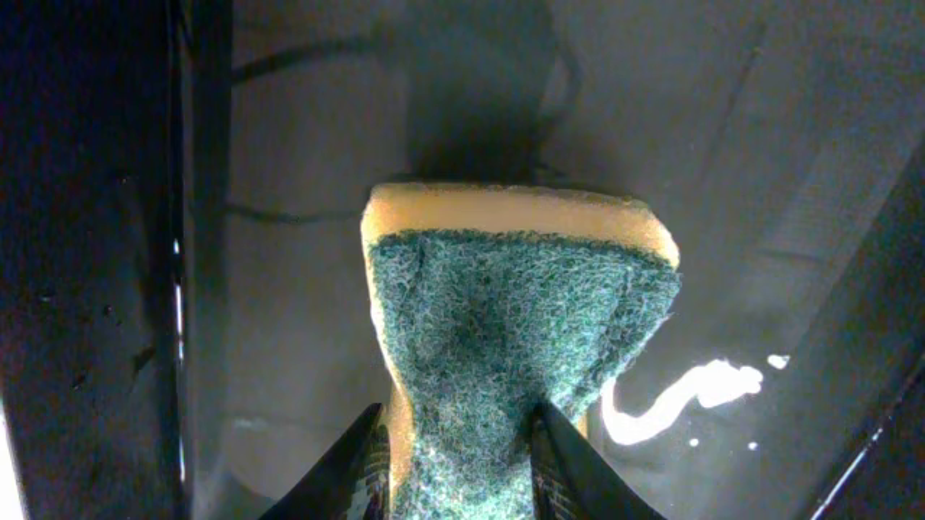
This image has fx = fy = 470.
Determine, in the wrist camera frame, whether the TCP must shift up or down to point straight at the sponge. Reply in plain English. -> Going by the hand-eye camera, the hand must shift toward the sponge up.
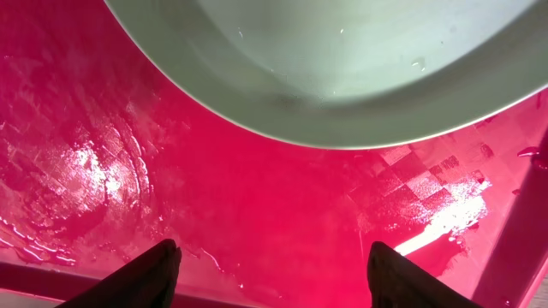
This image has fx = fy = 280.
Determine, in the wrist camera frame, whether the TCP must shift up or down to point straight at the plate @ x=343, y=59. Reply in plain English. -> Going by the hand-eye camera, the hand must shift toward the plate @ x=343, y=59 up.
